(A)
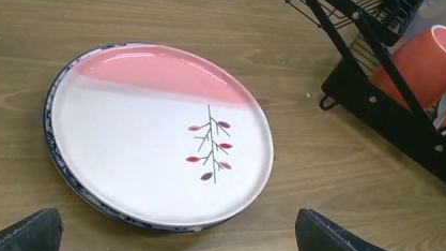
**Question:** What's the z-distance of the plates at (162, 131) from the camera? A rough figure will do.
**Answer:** The range from the camera to the plates at (162, 131) is 15 in.

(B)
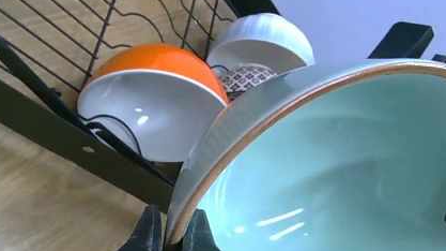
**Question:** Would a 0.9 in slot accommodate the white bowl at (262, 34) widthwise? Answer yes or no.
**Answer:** no

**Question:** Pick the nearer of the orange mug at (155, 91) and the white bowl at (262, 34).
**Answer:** Weighing the orange mug at (155, 91) against the white bowl at (262, 34) for camera distance, the nearer is the orange mug.

